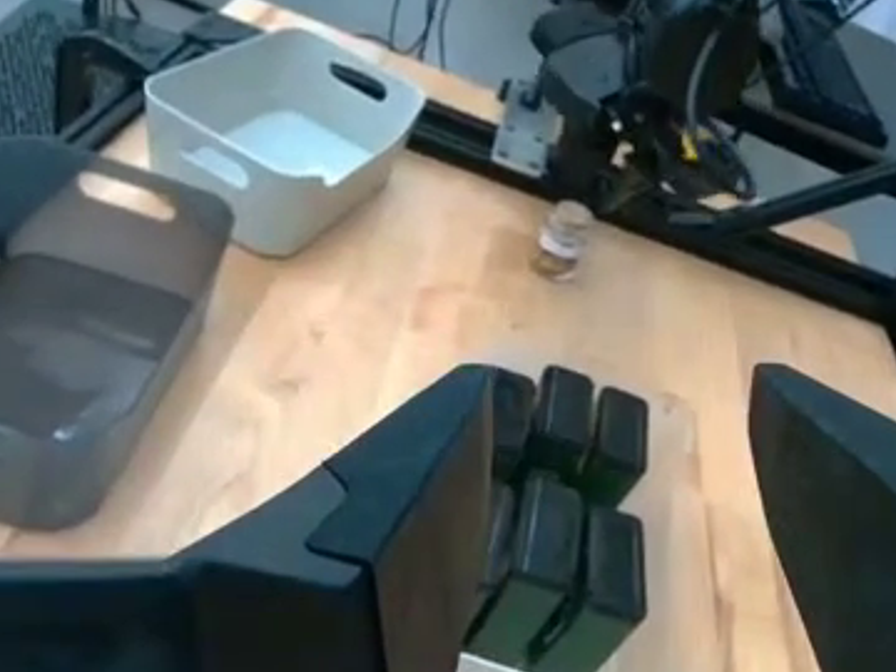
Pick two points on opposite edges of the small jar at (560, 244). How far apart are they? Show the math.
Real size: about 6.7 cm
Edge pixels: (549, 277), (575, 202)
Size in the image = sqrt((575 - 549)^2 + (277 - 202)^2) = 79 px
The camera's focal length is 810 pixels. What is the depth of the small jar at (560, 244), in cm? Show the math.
Depth = focal length * real size / size in the image = 810 * 6.7 / 79 = 68.7 cm
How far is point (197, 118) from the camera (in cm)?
60.8
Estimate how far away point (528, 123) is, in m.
0.837
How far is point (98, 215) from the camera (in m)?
0.490
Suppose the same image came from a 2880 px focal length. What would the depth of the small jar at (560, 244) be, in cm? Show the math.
Depth = focal length * real size / size in the image = 2880 * 6.7 / 79 = 244.3 cm
